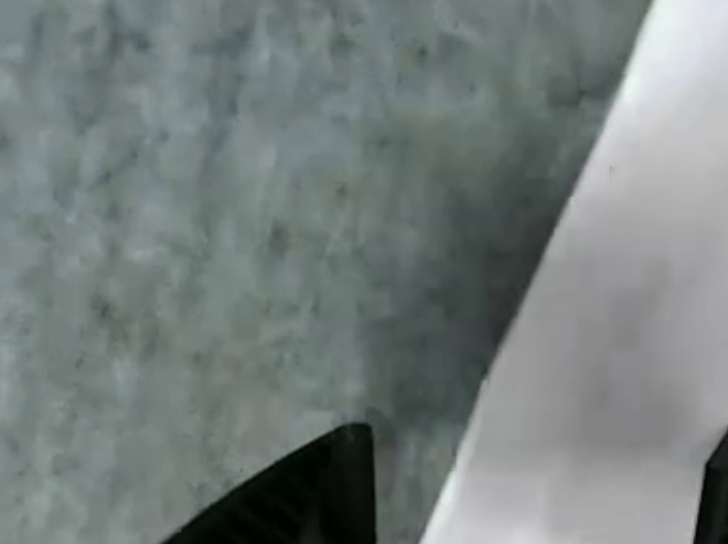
Q1. What's the depth of the spot at x=77, y=317 in this frame in inches? Reply in plain English.
A1. In camera coordinates, the spot at x=77, y=317 has a depth of 4.9 inches.

Q2. The spot at x=243, y=231 is less than 2 inches from camera, true?
A2. No.

Q3. Does the spot at x=725, y=378 sit beyond the 2 inches mark from the camera?
A3. Yes.

Q4. what depth is the spot at x=134, y=37 at
In inches, please. Reply in plain English.
A4. Measured from the camera, the spot at x=134, y=37 is 4.2 inches away.

Q5. At what distance from the camera does the spot at x=652, y=327 appear in inches? Reply in plain English.
A5. The spot at x=652, y=327 sits 4.7 inches from the camera.

